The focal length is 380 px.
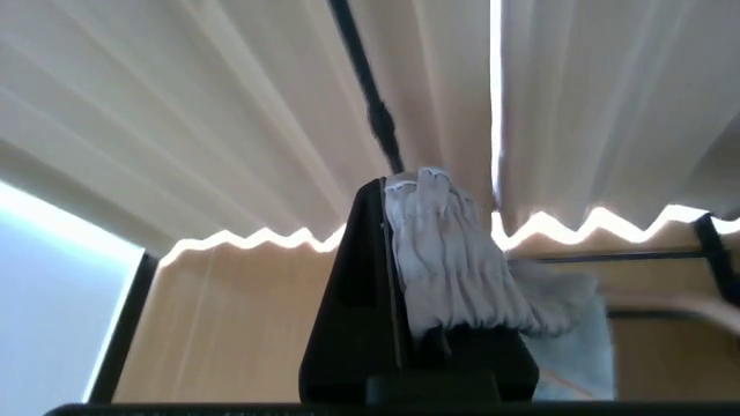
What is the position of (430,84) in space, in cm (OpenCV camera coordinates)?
(13.9, -25.4, 78.0)

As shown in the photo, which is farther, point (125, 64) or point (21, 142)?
point (21, 142)

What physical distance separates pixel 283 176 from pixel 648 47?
889mm

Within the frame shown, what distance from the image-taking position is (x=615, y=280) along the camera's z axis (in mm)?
1112

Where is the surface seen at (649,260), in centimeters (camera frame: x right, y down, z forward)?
(84.6, 15.7, 110.5)

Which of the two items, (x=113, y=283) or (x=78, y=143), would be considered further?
(x=113, y=283)

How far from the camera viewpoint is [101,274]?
151.1 cm

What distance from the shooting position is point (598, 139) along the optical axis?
81.9cm

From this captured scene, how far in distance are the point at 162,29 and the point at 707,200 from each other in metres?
1.34

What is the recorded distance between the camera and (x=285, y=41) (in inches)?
26.18

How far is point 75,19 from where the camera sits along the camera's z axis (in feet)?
2.14

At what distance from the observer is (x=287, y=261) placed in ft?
5.17

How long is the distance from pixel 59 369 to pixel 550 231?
1.81 metres

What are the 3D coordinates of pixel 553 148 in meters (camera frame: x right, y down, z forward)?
(0.437, -0.136, 0.866)

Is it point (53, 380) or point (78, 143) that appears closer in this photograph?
point (78, 143)

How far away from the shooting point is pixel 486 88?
0.72 m

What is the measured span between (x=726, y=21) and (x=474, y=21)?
37.8cm

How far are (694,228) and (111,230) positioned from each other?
1929mm

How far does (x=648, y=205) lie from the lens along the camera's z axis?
105.4cm

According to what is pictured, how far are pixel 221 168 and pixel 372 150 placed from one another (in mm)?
438

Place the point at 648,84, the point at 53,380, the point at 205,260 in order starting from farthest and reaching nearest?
1. the point at 205,260
2. the point at 53,380
3. the point at 648,84

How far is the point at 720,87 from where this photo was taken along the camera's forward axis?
0.67m

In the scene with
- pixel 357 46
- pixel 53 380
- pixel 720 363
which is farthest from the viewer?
pixel 53 380
